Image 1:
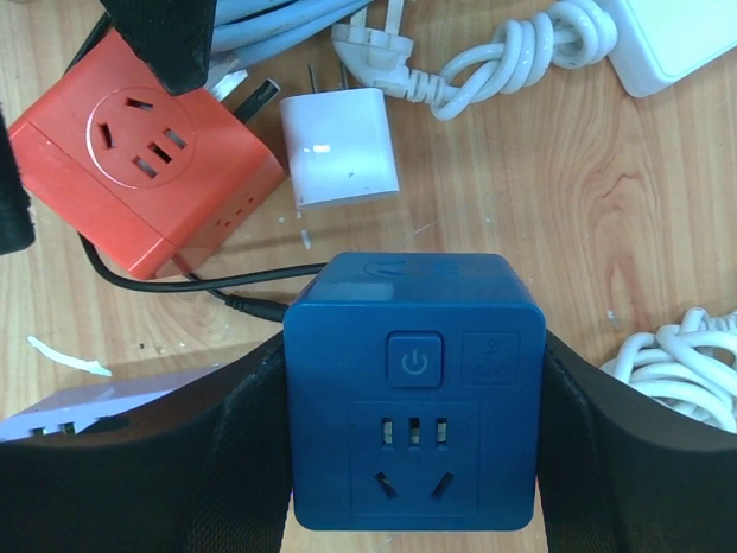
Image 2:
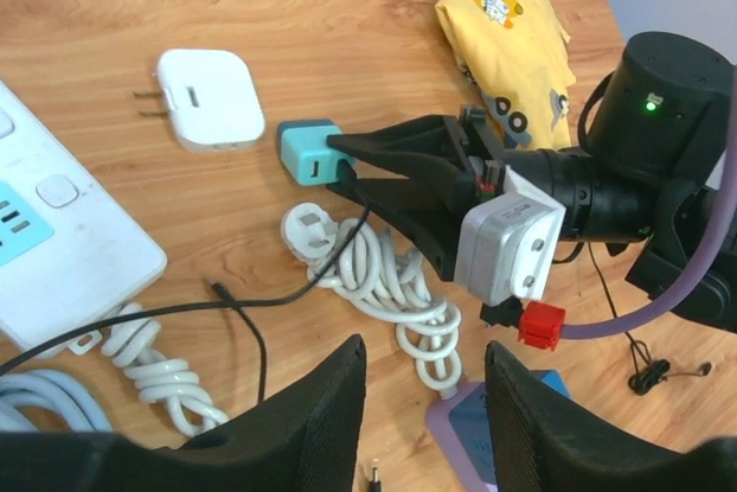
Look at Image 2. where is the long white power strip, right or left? Left.
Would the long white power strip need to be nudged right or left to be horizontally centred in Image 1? Left.
